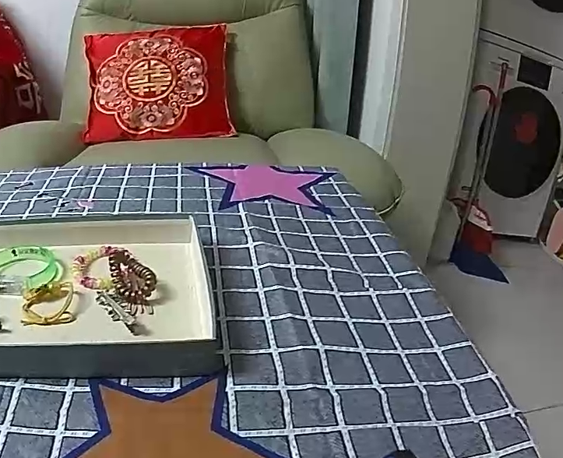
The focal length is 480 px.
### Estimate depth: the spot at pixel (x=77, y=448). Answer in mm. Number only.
263

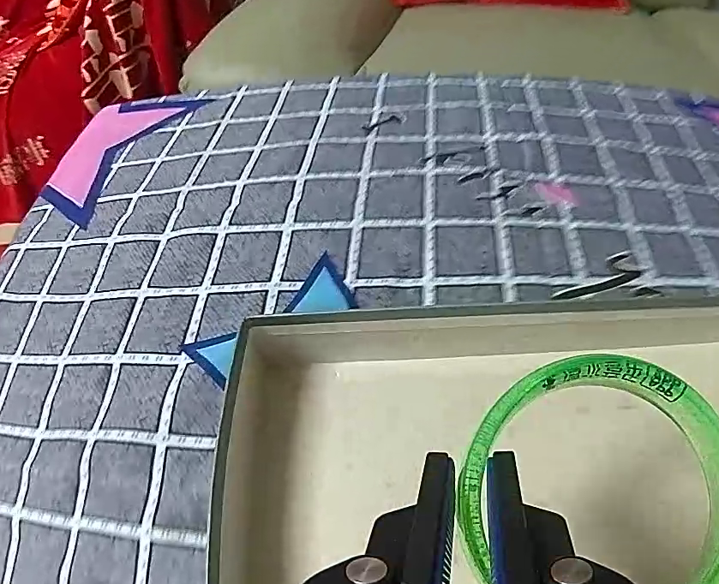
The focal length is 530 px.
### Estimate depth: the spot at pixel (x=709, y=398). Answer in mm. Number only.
195

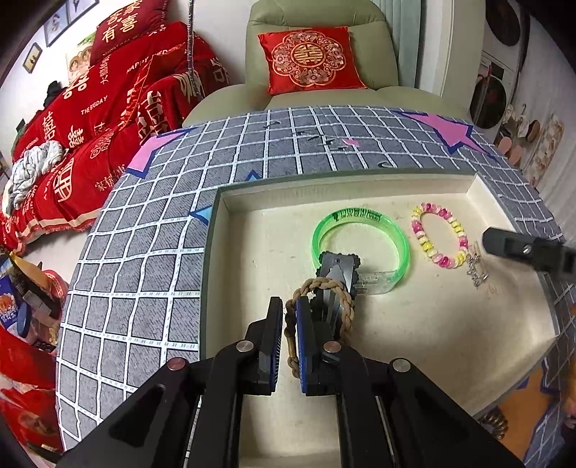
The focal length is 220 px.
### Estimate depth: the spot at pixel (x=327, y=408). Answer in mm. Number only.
110

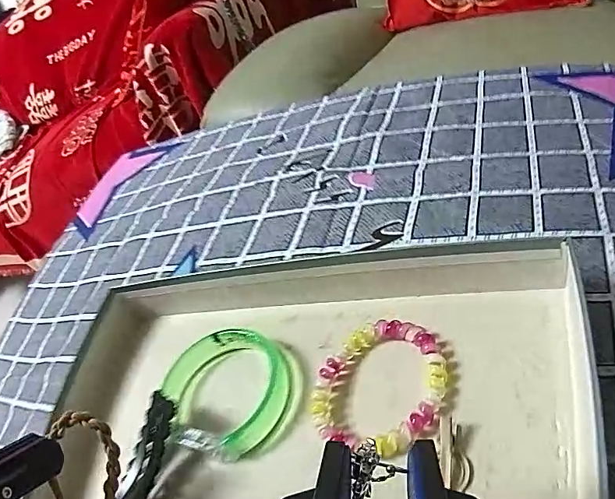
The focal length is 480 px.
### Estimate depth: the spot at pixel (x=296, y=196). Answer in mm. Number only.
364

